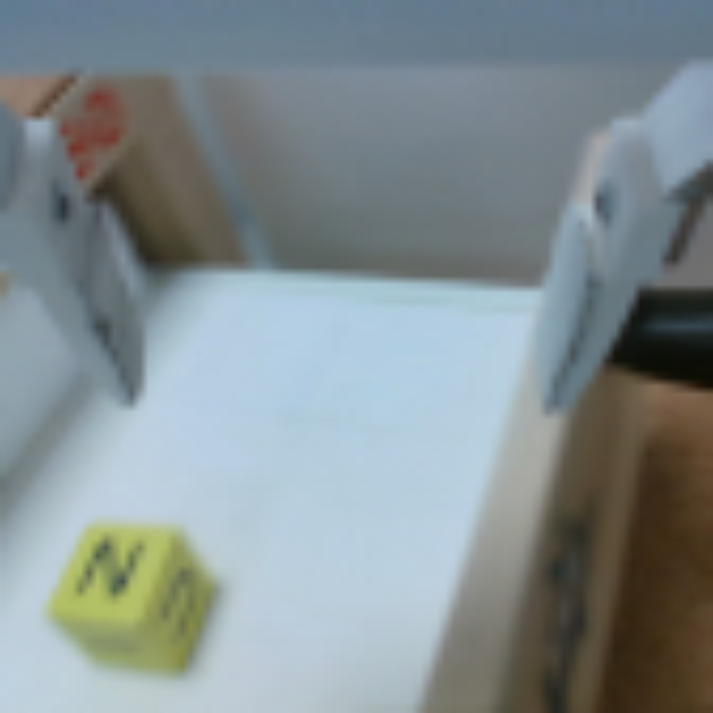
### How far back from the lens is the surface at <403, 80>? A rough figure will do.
From the viewpoint of this photo, the surface at <403, 80> is 46 cm away.

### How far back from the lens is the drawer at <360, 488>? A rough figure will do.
From the viewpoint of this photo, the drawer at <360, 488> is 33 cm away.

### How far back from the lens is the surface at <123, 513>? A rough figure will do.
From the viewpoint of this photo, the surface at <123, 513> is 34 cm away.

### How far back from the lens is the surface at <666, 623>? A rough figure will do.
From the viewpoint of this photo, the surface at <666, 623> is 34 cm away.

